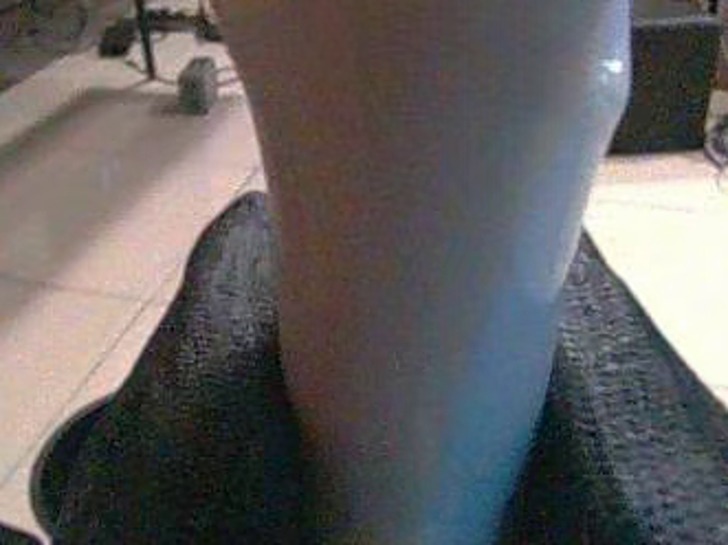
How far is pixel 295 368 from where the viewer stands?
62 mm

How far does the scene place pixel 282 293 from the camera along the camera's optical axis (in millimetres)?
61

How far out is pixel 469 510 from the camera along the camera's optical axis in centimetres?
6.6

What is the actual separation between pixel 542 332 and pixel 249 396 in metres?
0.02

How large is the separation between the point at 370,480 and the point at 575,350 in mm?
18

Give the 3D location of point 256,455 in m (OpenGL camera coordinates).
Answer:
(-0.007, -0.012, -0.062)

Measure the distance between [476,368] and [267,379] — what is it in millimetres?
15

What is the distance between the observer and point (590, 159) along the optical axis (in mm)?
57

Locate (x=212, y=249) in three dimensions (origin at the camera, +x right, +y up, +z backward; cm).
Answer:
(-1.3, 0.2, -7.9)

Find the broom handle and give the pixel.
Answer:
(445, 89)

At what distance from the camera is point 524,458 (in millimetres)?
67

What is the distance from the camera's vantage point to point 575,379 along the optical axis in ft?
0.22

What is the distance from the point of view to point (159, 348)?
0.245ft

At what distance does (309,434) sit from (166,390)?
11mm

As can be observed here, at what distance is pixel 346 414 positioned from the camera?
0.06 metres
